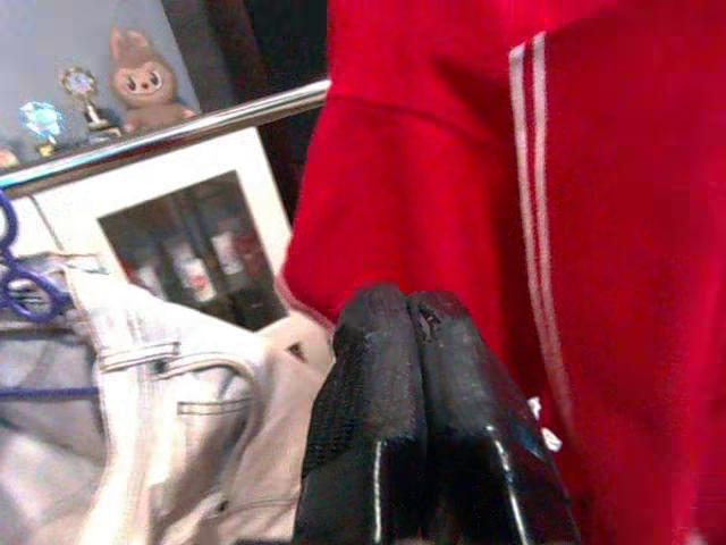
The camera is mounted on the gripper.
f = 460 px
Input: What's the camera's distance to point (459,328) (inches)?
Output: 2.9 inches.
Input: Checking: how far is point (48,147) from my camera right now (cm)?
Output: 81.3 centimetres.
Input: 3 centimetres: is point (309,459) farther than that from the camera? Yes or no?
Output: Yes.
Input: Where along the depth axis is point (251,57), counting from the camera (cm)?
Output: 87.8 centimetres.
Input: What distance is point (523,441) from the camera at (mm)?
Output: 59 millimetres.
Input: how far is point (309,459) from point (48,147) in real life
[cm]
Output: 97.3 centimetres.
